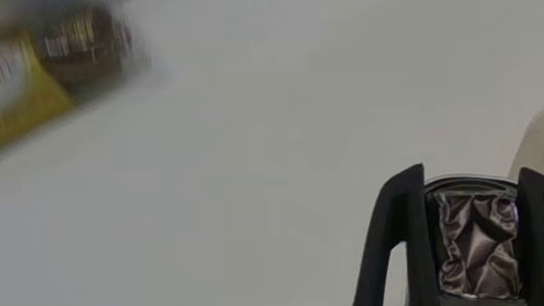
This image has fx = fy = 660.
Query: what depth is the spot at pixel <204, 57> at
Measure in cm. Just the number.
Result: 34.6
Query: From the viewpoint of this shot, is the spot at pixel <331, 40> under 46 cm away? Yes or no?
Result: yes
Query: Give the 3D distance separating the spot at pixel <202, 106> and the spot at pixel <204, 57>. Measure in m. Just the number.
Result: 0.027
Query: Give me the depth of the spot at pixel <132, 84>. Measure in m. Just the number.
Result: 0.349
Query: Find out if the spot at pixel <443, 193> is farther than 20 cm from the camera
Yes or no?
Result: no
